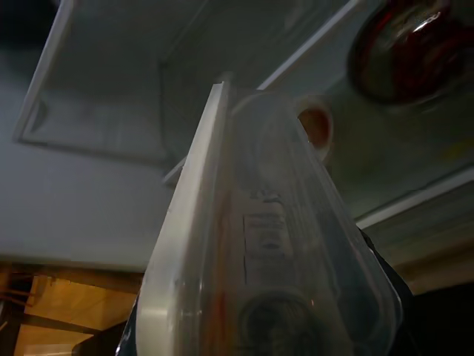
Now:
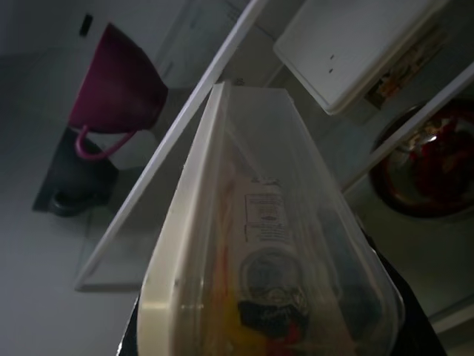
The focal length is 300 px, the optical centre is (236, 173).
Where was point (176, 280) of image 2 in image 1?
on the gripper
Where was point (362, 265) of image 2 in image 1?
on the gripper
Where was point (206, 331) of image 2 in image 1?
on the gripper
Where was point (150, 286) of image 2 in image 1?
on the gripper
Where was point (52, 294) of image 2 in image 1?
out of view
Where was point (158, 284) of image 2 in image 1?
on the gripper
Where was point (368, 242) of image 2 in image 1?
on the gripper
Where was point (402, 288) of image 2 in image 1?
on the gripper
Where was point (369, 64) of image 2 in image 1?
out of view
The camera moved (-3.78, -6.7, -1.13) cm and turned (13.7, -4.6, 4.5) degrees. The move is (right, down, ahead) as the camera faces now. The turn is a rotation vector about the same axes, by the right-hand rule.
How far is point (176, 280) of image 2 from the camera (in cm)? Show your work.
In image 1: it moves with the camera, so can't triangulate
Depth by eye ≈ 6.1 cm
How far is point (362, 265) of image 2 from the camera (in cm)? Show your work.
In image 1: it moves with the camera, so can't triangulate
Depth by eye ≈ 6.8 cm
